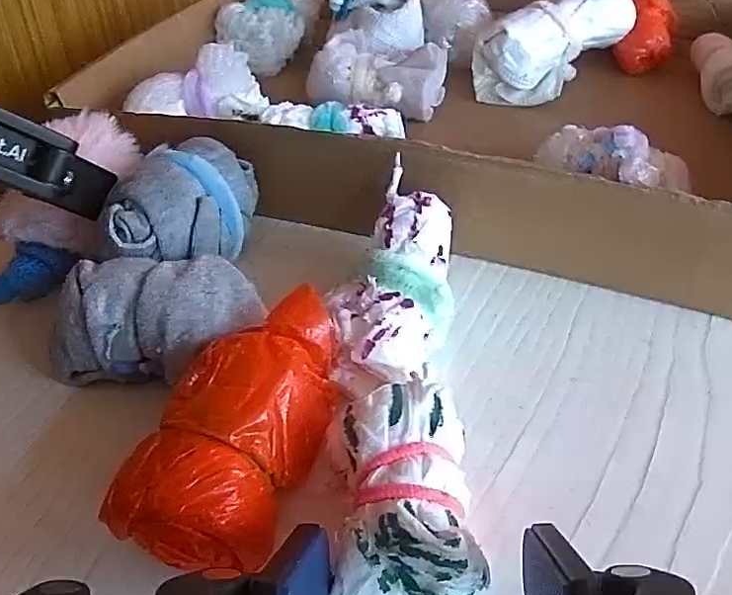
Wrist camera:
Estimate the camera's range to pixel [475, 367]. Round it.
22 cm.
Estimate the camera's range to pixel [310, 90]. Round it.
34 cm.
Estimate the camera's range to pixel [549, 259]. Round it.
24 cm.
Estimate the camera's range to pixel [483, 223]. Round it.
24 cm.
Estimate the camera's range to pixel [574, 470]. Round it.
19 cm.
